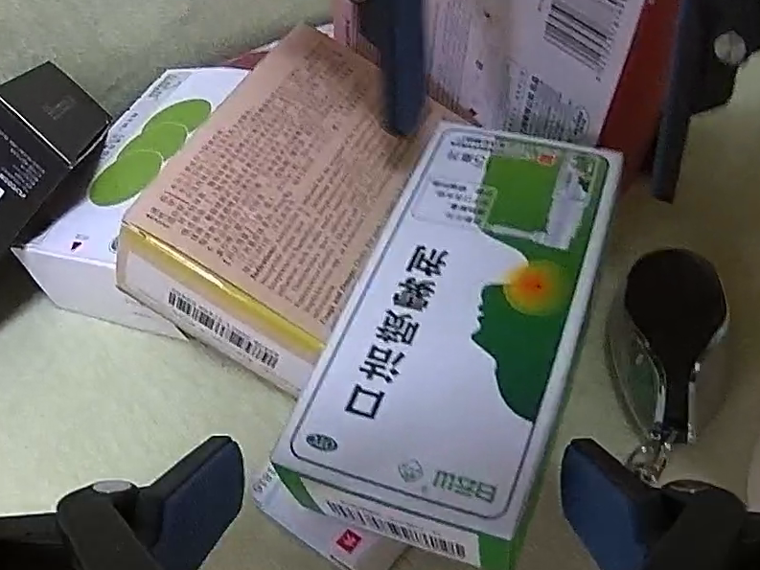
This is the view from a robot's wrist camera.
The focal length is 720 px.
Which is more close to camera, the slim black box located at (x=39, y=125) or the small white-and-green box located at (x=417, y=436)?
small white-and-green box
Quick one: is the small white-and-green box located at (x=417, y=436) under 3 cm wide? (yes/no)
no
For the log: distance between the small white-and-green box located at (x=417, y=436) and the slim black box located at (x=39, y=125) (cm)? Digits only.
18.4
